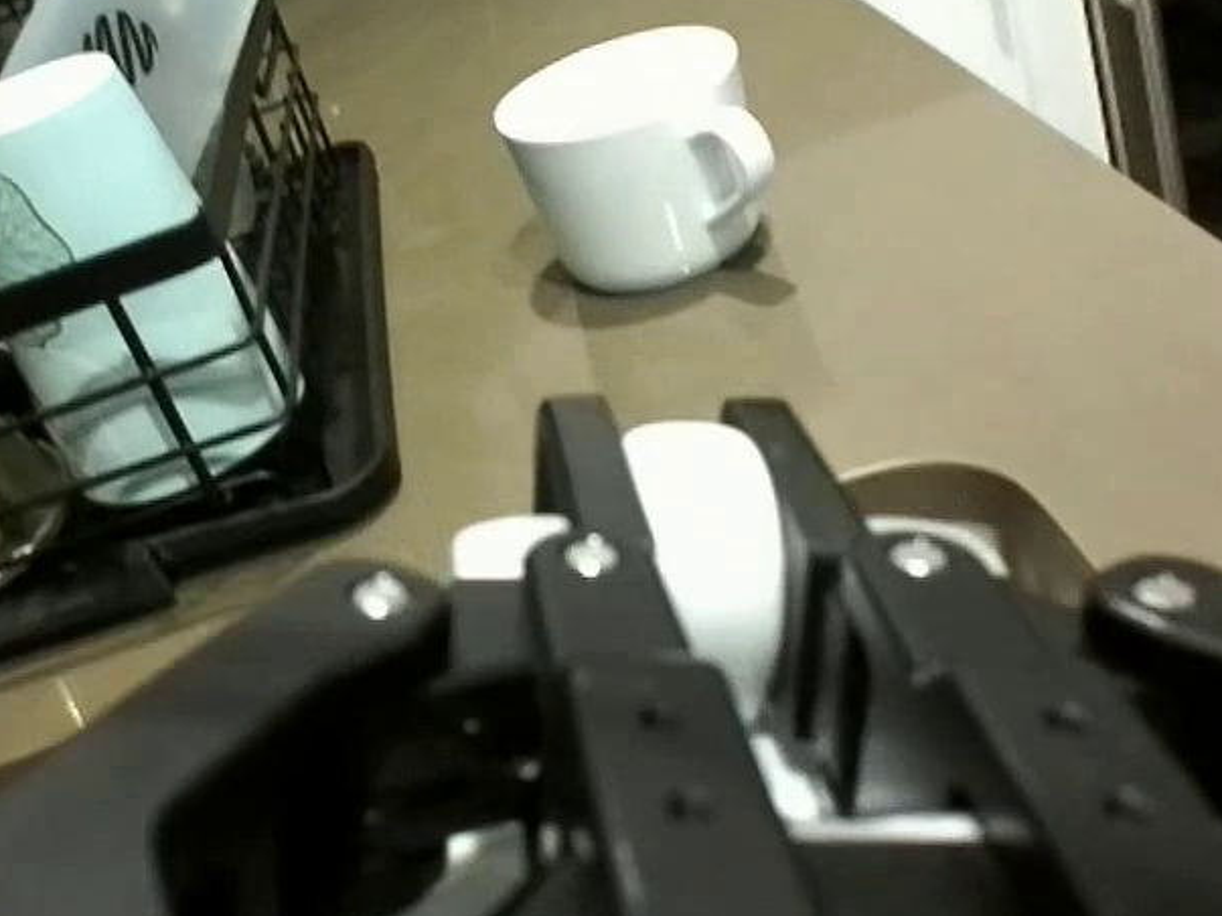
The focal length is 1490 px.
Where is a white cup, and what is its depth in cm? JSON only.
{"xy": [639, 144], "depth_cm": 51.0}
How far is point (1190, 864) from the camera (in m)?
0.08
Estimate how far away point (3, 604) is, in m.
0.49
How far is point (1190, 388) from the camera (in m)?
0.39
